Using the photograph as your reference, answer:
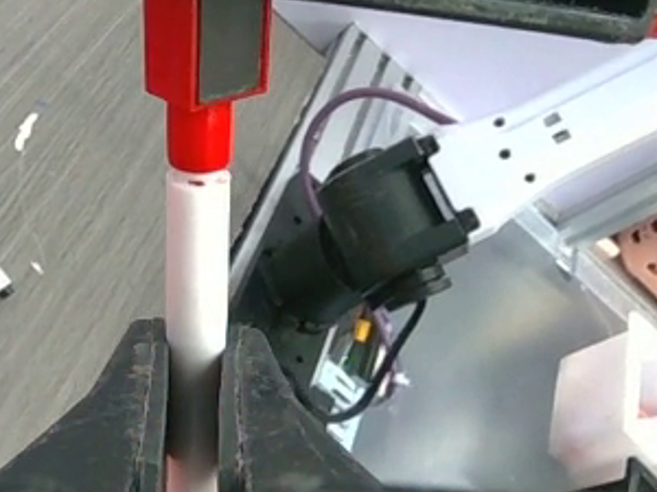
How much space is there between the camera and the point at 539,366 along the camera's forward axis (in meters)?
0.750

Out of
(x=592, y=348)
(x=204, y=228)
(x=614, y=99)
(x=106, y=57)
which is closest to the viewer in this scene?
(x=204, y=228)

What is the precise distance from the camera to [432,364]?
659 mm

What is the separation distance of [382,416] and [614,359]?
21.4 cm

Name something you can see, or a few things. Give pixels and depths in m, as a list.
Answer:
- red cap (200, 136): 0.110 m
- red pen (196, 265): 0.119 m

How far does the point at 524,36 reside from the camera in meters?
0.768

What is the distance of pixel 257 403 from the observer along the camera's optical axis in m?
0.105

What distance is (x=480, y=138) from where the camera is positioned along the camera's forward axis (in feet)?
1.582

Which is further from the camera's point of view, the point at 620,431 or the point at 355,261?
the point at 620,431

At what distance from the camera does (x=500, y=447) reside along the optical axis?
0.667 meters

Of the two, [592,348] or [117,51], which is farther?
[592,348]

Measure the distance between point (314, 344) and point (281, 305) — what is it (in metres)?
0.038

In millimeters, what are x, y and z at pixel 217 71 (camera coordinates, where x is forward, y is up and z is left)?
(105, 22, 14)

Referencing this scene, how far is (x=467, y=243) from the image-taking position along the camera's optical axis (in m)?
0.481

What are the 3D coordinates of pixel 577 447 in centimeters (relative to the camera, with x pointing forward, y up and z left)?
(68.3, -15.3, -18.5)

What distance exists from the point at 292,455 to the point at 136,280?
0.437 meters

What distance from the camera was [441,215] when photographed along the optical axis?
481 millimetres

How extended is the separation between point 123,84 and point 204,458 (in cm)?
48.2
